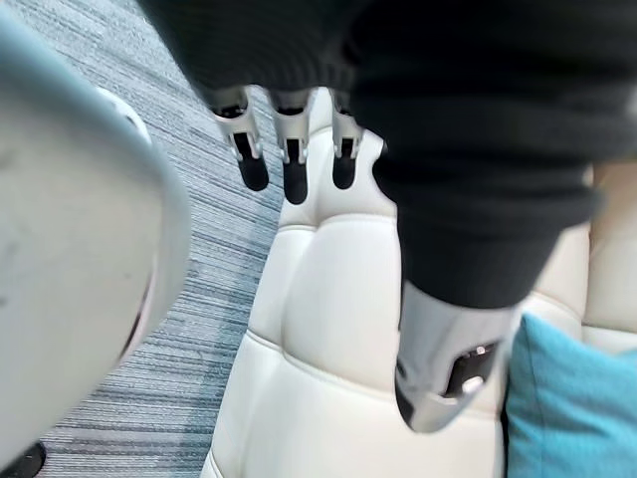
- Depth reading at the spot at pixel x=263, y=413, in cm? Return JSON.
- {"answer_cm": 39}
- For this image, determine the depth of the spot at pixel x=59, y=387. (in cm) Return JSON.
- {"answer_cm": 9}
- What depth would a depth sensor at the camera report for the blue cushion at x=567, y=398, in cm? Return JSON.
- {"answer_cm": 34}
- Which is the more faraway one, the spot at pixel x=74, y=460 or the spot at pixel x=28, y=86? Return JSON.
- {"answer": "spot at pixel x=74, y=460"}
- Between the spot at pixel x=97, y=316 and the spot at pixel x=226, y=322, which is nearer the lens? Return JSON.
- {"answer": "spot at pixel x=97, y=316"}
